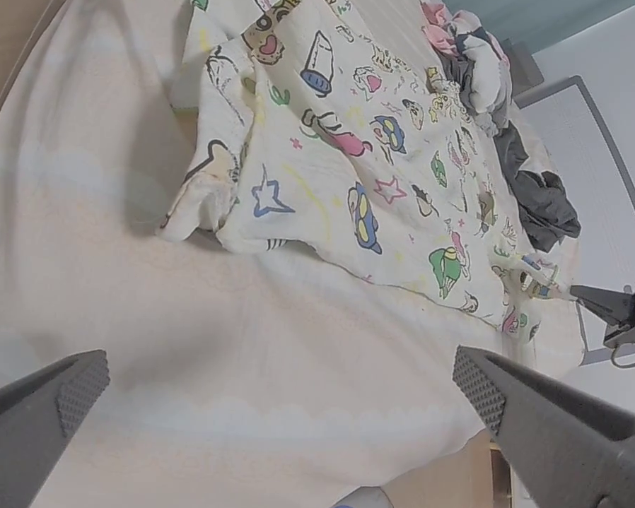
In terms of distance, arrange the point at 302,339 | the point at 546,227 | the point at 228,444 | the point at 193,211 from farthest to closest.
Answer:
the point at 546,227 → the point at 302,339 → the point at 228,444 → the point at 193,211

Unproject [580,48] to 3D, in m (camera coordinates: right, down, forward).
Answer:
(1.602, -1.120, 1.695)

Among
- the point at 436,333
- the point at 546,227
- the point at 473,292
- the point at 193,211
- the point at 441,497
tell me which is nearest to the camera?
the point at 193,211

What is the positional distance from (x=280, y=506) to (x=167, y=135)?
0.617ft

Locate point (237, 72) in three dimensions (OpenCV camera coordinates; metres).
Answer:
(-0.036, -0.082, 0.150)

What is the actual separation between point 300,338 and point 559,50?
8.246 ft

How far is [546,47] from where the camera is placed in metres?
1.84

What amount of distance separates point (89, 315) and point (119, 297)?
0.01m

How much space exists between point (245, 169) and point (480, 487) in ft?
5.96

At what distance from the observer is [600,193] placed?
151.7 centimetres

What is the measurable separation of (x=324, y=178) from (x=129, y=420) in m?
0.14

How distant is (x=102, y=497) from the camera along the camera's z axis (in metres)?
0.11

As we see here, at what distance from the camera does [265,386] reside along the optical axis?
15.6 cm

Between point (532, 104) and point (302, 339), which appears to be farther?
point (532, 104)

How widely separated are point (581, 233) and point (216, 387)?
6.271 ft

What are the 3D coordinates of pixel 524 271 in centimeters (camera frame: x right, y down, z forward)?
(25.7, 2.9, 43.3)

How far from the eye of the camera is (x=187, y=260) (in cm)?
14.4

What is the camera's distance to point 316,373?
17.9 cm

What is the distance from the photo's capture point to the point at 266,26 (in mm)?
168

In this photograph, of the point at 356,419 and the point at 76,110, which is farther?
the point at 356,419

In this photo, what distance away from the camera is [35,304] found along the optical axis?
106mm

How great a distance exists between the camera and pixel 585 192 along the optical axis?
156.1 centimetres

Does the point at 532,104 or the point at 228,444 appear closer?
the point at 228,444
